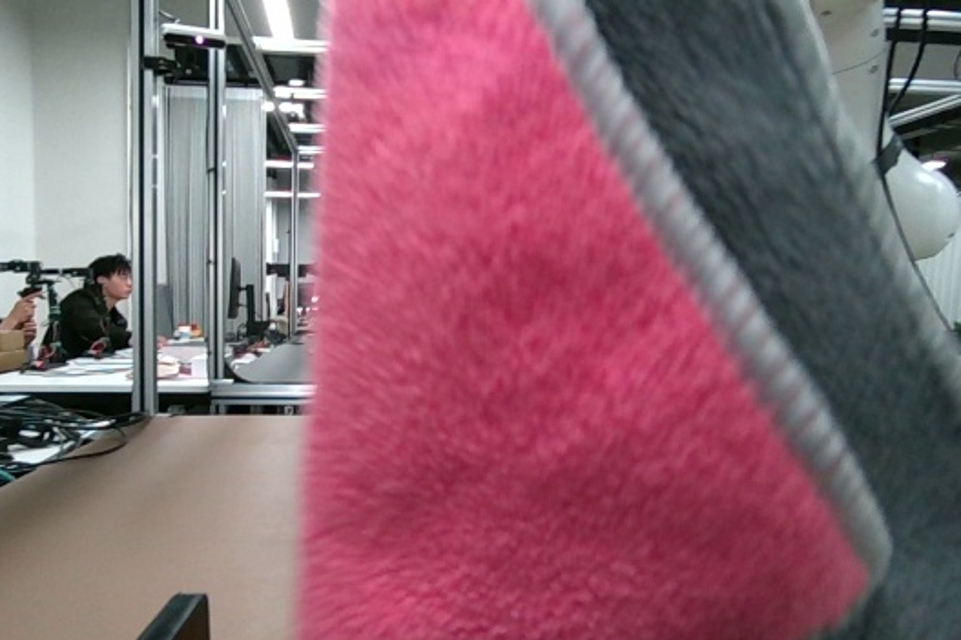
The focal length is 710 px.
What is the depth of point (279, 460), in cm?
103.4
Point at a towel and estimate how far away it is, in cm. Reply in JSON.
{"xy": [531, 453], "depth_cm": 9.8}
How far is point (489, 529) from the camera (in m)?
0.10
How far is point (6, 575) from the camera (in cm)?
59.1
